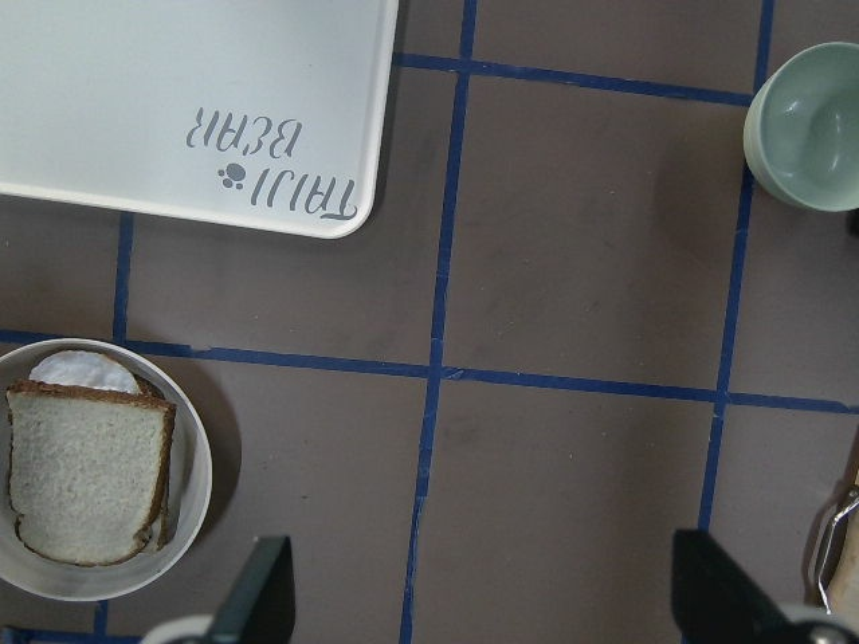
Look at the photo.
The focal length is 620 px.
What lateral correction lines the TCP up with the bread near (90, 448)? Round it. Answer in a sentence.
I'd say 26cm left.
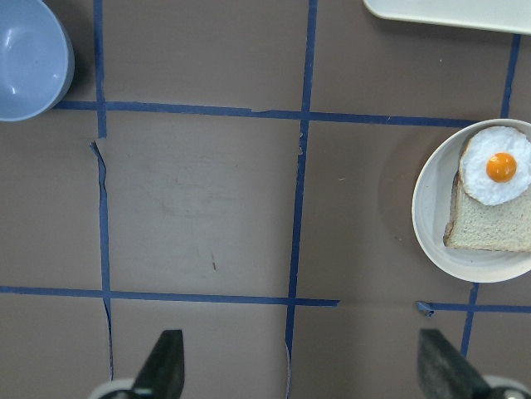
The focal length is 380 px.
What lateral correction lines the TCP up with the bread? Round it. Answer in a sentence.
I'd say 25cm right.
